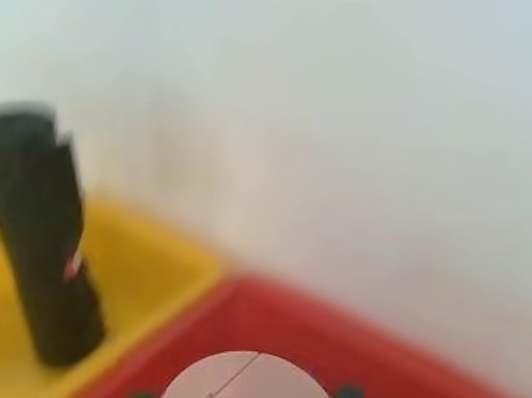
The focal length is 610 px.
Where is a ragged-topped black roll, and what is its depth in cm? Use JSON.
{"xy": [21, 154], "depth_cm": 25.9}
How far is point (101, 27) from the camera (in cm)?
37.8
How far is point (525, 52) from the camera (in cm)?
23.8
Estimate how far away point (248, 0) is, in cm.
31.2
